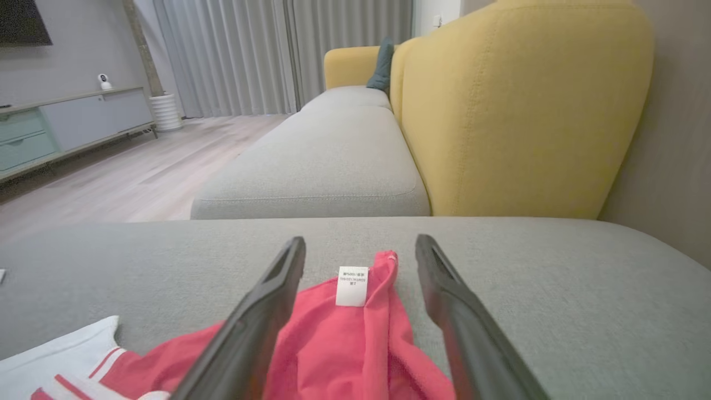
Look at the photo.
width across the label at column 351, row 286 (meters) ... 0.025
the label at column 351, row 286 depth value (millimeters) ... 230
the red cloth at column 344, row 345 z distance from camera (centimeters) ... 20.0
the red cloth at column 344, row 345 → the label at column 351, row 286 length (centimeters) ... 4.7
